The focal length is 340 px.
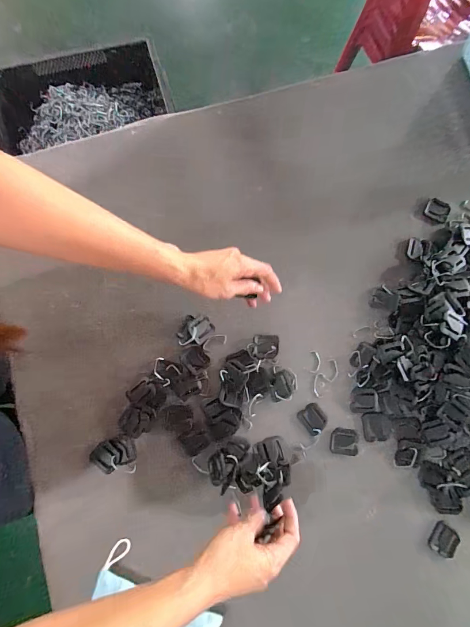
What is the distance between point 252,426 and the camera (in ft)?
1.574

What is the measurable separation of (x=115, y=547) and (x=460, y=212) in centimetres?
72.5

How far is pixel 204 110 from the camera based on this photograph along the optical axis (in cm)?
57.7

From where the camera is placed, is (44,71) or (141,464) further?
(44,71)

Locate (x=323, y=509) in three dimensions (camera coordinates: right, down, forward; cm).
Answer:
(12.5, 27.8, 47.7)

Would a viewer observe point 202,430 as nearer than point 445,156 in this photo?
Yes

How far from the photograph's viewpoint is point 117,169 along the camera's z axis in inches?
20.80

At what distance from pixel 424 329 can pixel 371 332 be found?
74 mm

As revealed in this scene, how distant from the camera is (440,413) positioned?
1.568 feet

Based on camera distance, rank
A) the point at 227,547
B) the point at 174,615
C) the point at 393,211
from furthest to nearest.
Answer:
1. the point at 393,211
2. the point at 227,547
3. the point at 174,615

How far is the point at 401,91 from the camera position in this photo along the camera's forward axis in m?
0.610

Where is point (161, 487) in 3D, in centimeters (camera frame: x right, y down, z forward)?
(-10.2, 24.1, 46.7)

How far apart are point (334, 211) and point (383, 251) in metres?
0.100

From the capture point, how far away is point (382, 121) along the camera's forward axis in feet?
1.967

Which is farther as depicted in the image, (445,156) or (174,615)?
(445,156)

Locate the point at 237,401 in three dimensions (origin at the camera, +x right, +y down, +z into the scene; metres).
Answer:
(0.003, 0.125, 0.481)

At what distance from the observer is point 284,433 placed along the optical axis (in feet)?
1.578

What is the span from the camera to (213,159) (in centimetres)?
53.5

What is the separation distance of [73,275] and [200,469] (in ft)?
1.100

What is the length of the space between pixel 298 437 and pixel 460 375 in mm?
244

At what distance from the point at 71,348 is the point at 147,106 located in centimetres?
54.5

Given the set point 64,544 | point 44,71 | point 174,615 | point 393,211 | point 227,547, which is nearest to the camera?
point 174,615

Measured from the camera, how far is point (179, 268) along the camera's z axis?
1.173ft
